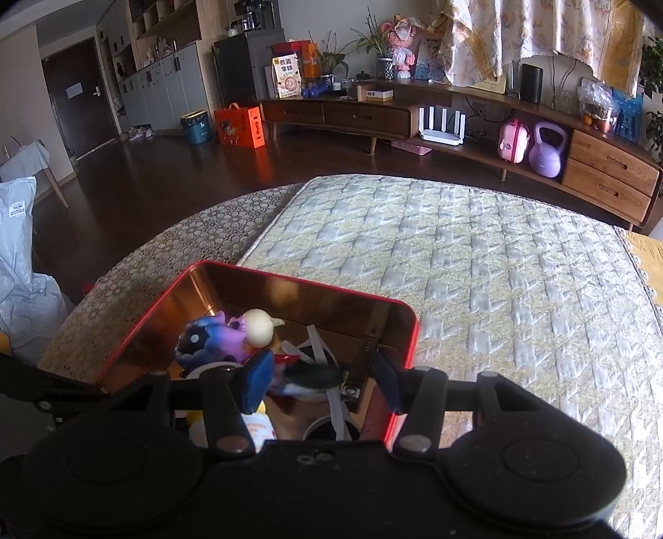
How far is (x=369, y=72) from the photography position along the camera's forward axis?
1.627m

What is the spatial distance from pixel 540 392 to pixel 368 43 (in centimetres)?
197.2

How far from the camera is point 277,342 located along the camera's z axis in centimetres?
24.1

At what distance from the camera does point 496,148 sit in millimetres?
1366

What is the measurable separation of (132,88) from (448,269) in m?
4.586

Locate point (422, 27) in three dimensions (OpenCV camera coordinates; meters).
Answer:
(0.535, -1.416, 1.213)

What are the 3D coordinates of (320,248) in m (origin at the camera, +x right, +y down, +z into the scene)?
(-0.006, -0.039, 0.340)

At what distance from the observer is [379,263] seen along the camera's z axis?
0.314m

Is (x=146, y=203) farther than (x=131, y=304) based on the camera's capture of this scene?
Yes

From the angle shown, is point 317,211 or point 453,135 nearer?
point 317,211

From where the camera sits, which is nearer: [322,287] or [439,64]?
[322,287]

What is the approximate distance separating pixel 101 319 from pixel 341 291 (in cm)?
29.6

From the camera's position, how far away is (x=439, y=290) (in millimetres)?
278

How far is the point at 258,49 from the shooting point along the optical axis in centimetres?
171.4

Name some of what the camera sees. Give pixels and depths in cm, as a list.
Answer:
- long wooden sideboard (414, 112): 142.6 cm
- purple kettlebell (547, 149): 106.3 cm
- orange bag (240, 127): 201.1 cm
- quilted pale runner (456, 257): 30.8 cm

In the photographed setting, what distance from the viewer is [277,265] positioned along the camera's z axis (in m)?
0.326

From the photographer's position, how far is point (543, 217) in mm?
353

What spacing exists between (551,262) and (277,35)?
2.420 m
